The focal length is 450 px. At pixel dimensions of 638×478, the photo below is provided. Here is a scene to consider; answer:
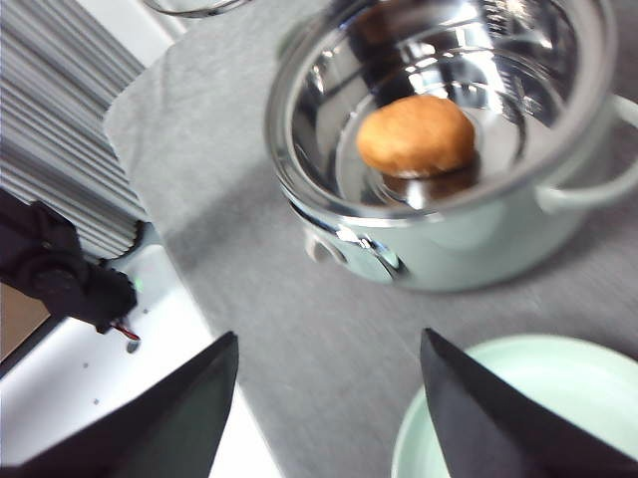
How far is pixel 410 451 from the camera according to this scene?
31.6cm

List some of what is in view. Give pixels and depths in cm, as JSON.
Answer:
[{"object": "egg-shaped orange-brown potato", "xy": [416, 134], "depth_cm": 33.4}]

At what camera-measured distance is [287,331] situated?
0.43 m

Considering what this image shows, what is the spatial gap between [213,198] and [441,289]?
1.043 feet

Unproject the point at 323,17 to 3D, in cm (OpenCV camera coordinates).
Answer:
(-0.3, -19.1, 39.1)

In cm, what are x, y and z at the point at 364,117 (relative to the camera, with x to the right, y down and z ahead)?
(3.6, -11.6, 43.1)

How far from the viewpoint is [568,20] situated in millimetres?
289

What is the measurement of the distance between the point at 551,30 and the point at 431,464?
12.19 inches

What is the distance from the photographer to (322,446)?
366 millimetres

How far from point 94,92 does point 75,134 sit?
0.491 ft

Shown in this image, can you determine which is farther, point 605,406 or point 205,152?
point 205,152

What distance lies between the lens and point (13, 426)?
52.9 centimetres

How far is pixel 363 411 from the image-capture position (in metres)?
0.36

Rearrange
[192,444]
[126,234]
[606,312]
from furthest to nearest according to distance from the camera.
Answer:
1. [126,234]
2. [606,312]
3. [192,444]

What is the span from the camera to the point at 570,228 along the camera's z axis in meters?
0.31

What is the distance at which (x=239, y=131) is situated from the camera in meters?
0.59

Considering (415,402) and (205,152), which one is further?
(205,152)

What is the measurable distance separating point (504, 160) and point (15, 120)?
4.729 feet
